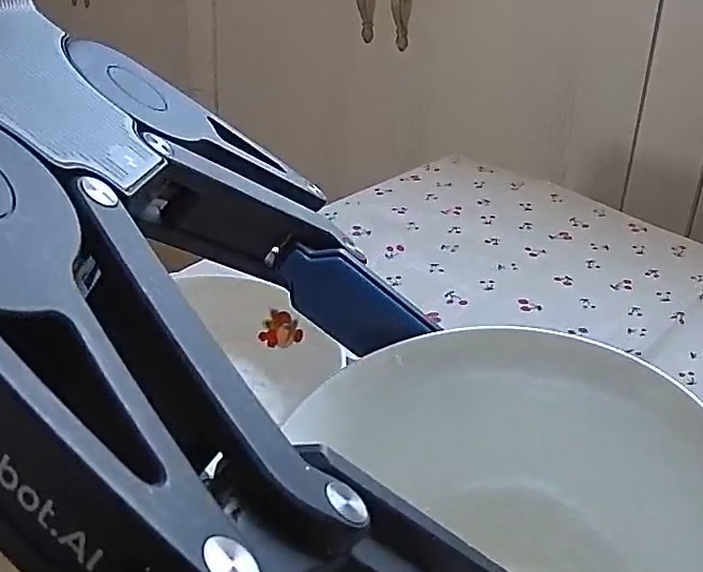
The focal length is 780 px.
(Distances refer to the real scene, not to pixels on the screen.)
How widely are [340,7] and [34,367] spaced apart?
3.397 ft

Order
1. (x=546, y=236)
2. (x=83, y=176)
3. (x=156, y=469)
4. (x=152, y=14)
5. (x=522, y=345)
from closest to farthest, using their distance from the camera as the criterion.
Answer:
(x=156, y=469) → (x=83, y=176) → (x=522, y=345) → (x=546, y=236) → (x=152, y=14)

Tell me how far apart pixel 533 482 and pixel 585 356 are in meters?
0.03

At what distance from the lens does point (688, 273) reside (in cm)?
52.3

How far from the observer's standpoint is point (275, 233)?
0.18 metres

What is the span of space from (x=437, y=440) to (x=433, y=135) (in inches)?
34.63

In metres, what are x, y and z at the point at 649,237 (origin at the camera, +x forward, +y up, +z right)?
(0.572, 0.043, 0.225)

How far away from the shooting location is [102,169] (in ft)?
0.43

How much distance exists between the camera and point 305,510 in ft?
0.31

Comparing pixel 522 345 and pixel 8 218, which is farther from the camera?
pixel 522 345

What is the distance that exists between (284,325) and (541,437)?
25.4 cm

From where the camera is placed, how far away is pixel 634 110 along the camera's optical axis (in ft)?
2.64

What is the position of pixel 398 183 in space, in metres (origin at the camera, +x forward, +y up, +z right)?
(0.652, 0.086, 0.037)

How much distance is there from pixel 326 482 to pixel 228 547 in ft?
0.08

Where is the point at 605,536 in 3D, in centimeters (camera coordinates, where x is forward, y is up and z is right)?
(16.1, -5.5, 5.6)

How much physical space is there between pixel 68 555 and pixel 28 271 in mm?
35

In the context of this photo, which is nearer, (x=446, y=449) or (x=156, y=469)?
(x=156, y=469)

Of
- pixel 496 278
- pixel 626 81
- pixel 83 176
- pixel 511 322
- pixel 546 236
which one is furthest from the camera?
pixel 626 81

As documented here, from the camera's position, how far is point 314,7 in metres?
1.08

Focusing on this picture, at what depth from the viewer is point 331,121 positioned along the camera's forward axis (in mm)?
1142

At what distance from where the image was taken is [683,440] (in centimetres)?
15.3

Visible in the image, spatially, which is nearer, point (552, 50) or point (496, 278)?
point (496, 278)

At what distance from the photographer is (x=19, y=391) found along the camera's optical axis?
0.241ft
